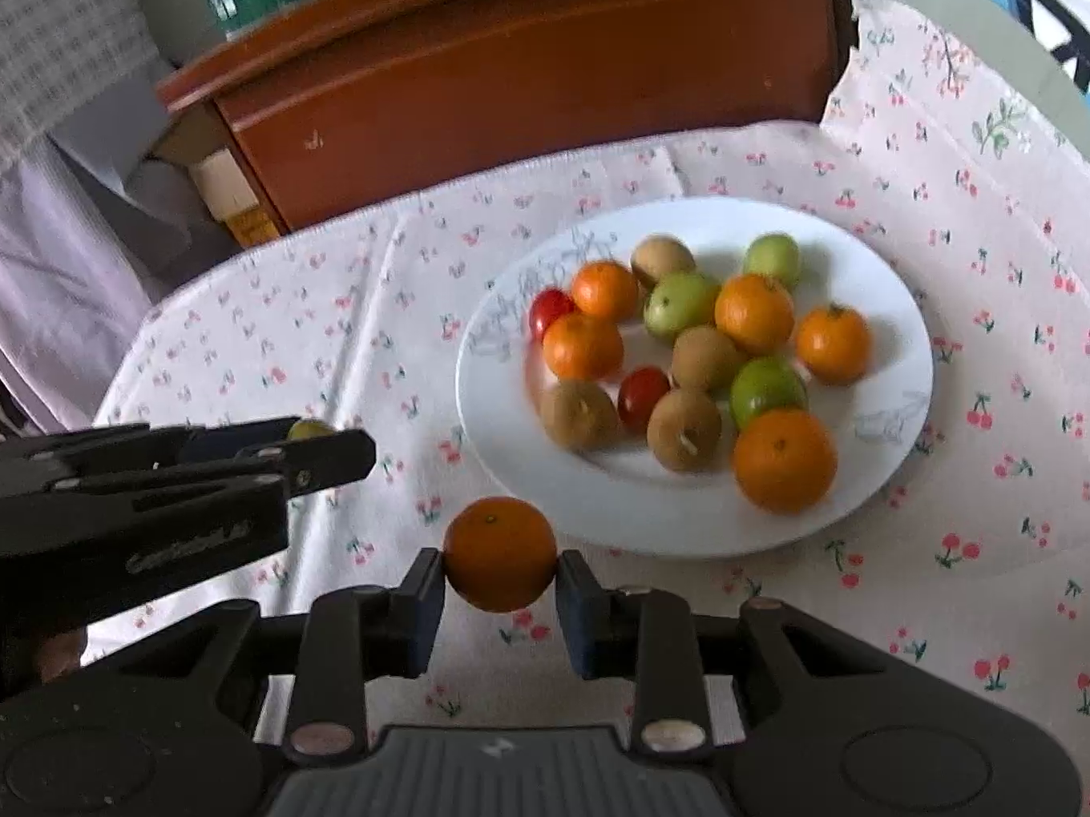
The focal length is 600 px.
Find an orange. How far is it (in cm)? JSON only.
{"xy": [498, 548], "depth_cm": 12.7}
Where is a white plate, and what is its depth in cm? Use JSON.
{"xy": [618, 497], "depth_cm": 20.6}
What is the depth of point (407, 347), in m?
0.312
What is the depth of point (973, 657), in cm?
13.1
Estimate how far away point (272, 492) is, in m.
0.133
